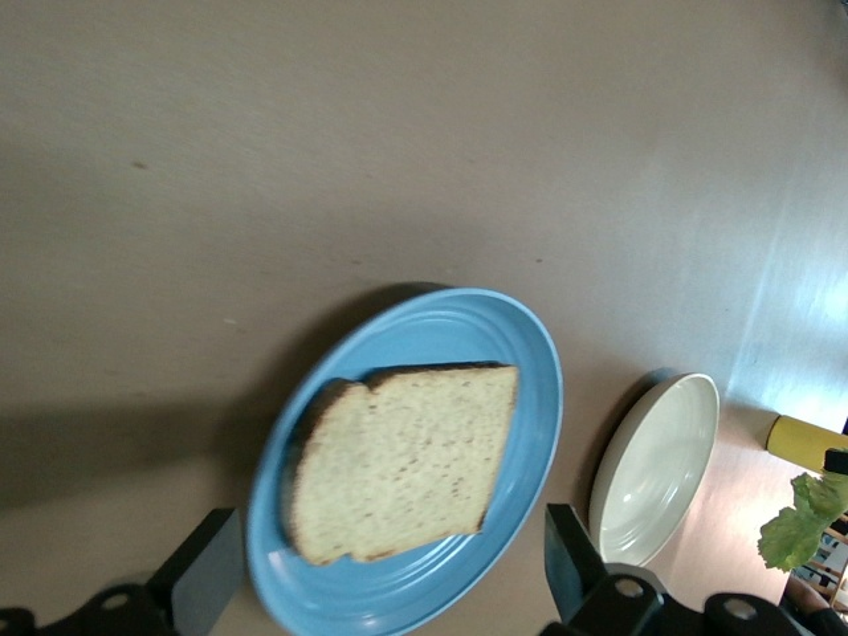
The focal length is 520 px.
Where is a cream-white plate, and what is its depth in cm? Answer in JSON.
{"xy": [655, 460], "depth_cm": 49.9}
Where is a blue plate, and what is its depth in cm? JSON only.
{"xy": [392, 595], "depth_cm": 29.6}
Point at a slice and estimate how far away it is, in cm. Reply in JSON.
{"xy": [395, 464], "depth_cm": 26.7}
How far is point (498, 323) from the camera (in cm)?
29.1
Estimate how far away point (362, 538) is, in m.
0.266
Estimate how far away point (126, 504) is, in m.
0.203
